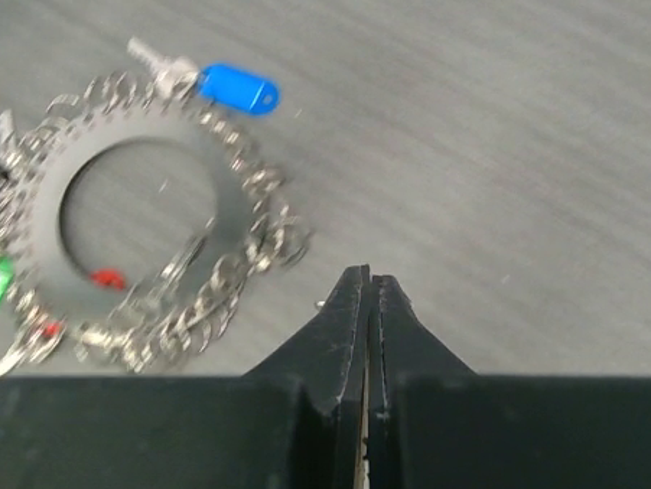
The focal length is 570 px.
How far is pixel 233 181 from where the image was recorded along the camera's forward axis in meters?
0.315

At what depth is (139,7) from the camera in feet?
1.138

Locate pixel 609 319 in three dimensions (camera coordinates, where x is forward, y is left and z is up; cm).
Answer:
(27.2, -14.2, -3.8)

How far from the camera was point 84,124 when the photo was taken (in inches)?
13.11

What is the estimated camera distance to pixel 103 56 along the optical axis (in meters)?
0.343

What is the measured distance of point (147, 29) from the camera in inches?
13.49

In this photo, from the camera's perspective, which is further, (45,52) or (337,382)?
(45,52)

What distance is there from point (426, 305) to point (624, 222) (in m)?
0.112

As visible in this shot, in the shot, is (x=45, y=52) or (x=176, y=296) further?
(x=45, y=52)

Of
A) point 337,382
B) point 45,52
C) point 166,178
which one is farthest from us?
point 45,52

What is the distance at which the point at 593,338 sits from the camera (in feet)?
0.891

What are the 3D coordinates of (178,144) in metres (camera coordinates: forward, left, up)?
(0.324, 0.082, 0.056)

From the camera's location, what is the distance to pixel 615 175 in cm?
28.6

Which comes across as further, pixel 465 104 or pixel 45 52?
pixel 45 52

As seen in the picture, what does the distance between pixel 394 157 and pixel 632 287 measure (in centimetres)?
14.0

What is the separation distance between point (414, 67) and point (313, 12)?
7.0cm

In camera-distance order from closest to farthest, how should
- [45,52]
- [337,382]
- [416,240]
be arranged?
[337,382] → [416,240] → [45,52]

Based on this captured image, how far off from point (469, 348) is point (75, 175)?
0.235 metres

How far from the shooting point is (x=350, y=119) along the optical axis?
31.3cm

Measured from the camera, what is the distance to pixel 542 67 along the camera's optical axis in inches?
11.98

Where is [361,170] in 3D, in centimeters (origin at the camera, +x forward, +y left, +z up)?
(30.6, -2.0, 4.0)

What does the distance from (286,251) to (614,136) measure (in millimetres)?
188

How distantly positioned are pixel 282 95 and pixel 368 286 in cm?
21.5
